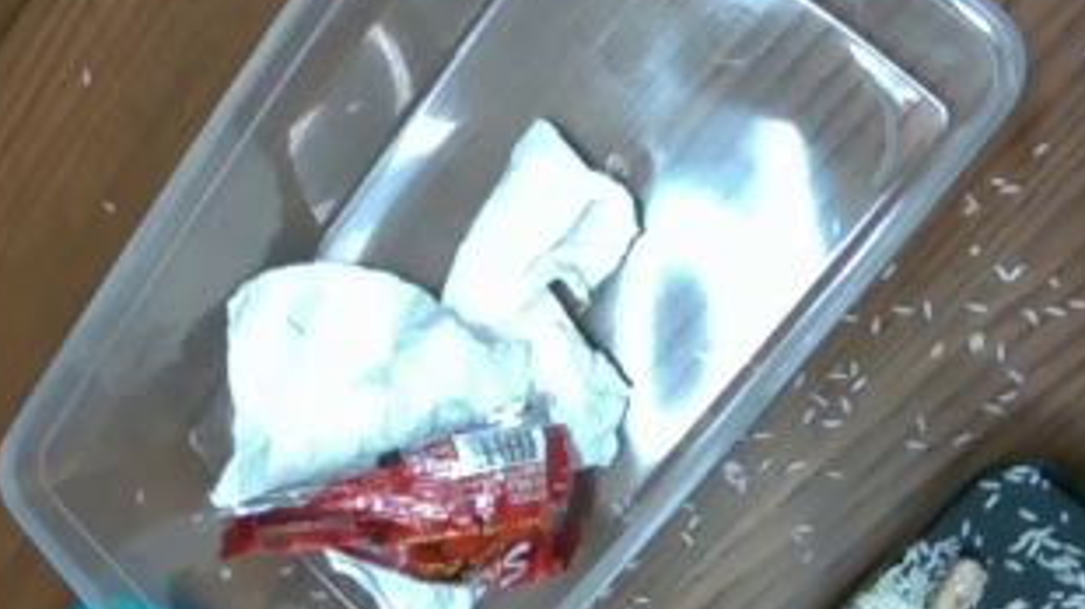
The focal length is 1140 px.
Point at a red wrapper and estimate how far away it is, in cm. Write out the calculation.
Pixel: (453, 512)
Edges: (274, 505), (565, 505)
Size in pixels = 565 − 274 = 291 px
Real size ≈ 10.8 cm
Depth = focal length × real size ÷ size in pixels = 1140 × 10.8 ÷ 291 = 42.3 cm
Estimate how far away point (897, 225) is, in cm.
31.2
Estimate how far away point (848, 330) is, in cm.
39.5
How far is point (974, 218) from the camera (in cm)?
38.0
